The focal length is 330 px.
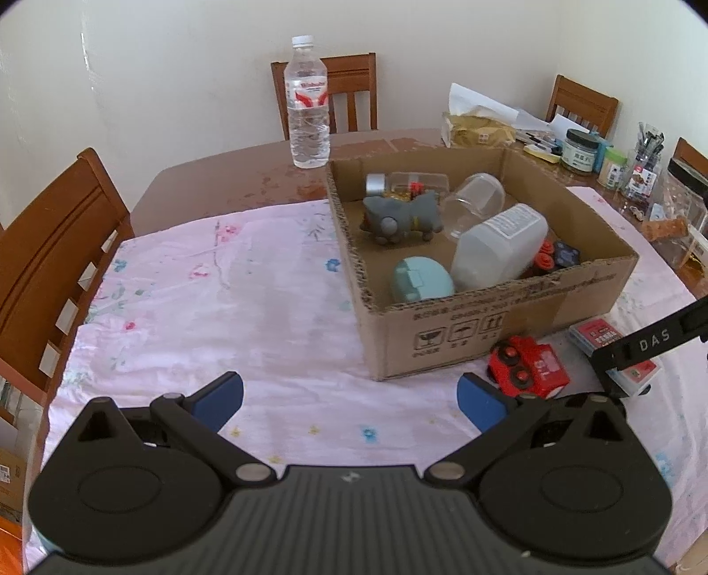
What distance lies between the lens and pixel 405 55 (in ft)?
3.345

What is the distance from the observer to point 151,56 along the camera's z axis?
31.52 inches

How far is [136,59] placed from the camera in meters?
0.786

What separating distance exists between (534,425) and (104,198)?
24.45 inches

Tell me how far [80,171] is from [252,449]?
51.4 centimetres

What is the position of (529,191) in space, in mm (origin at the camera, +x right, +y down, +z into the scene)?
(225, -132, 354)

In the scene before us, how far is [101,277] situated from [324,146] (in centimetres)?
38.5

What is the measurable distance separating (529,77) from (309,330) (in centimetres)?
160.8

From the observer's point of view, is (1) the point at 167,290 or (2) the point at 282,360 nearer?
(2) the point at 282,360

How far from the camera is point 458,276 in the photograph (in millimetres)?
255

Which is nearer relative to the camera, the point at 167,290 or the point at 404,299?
the point at 404,299

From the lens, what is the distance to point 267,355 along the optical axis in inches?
9.84

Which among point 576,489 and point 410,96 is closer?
point 576,489

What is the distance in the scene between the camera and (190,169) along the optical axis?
0.560m

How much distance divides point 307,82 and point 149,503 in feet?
1.647

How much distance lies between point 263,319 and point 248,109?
1.121 metres

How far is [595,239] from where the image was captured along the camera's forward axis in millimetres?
257

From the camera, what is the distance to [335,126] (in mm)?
1141

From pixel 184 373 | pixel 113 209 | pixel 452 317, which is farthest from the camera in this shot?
pixel 113 209

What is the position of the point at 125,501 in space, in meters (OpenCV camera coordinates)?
(-0.042, 0.038, 0.042)

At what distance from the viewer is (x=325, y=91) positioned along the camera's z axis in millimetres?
425

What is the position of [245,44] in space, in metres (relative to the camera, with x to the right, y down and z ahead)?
(-0.377, -0.912, 0.881)

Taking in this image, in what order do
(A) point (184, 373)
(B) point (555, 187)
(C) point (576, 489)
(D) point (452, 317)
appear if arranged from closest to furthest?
(C) point (576, 489)
(D) point (452, 317)
(A) point (184, 373)
(B) point (555, 187)
